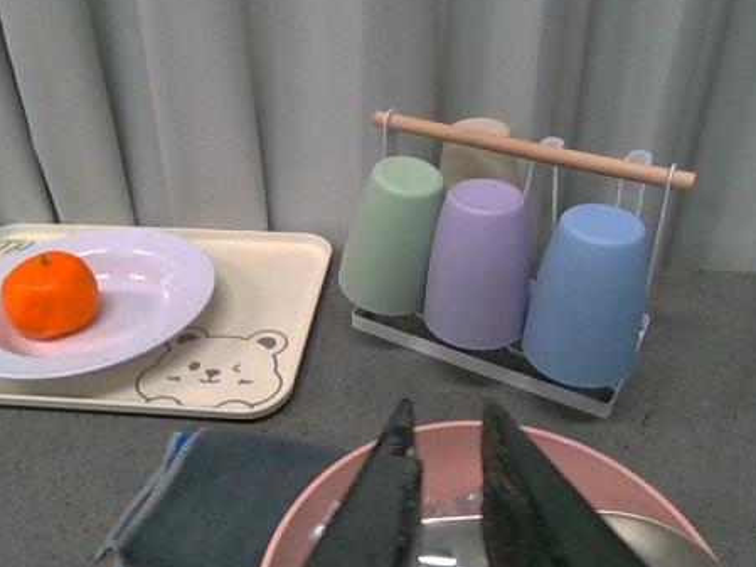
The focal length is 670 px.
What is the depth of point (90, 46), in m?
0.641
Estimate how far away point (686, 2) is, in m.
0.552
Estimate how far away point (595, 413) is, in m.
0.502
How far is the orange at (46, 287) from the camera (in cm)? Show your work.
Physical span ≈ 7.4 cm
Edge pixels: (34, 256), (66, 335)
Span in pixels = √((66 − 34)² + (335 − 256)²) = 85 px
Distance from the camera = focal length × physical span / span in pixels = 670 × 7.4 / 85 = 58.3 cm
